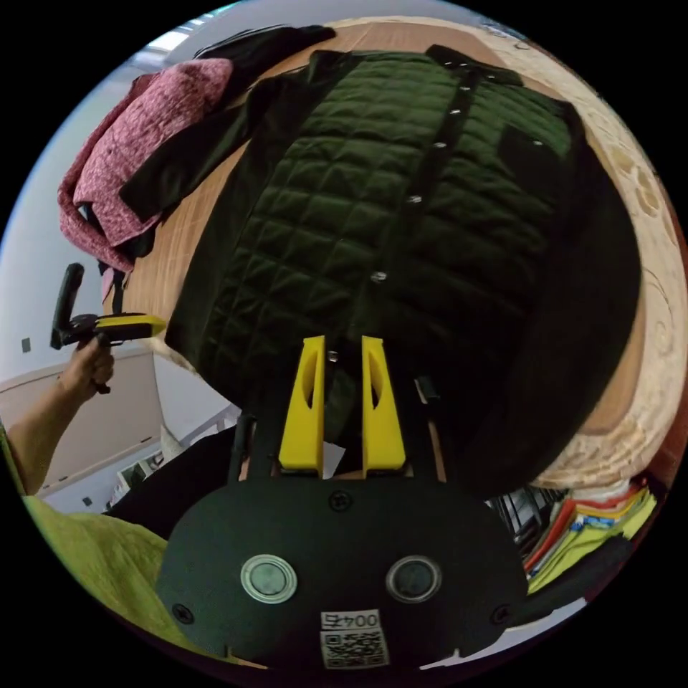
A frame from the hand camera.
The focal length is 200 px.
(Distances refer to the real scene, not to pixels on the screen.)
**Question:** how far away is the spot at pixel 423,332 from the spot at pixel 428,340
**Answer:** 0.8 cm

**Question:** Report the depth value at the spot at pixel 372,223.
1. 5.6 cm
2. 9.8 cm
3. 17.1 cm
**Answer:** 3

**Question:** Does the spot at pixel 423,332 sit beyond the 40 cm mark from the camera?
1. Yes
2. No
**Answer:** 2

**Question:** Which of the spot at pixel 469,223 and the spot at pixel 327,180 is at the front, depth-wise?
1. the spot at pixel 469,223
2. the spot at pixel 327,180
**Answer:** 1

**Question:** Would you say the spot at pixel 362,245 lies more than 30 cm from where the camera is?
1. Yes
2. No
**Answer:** 2

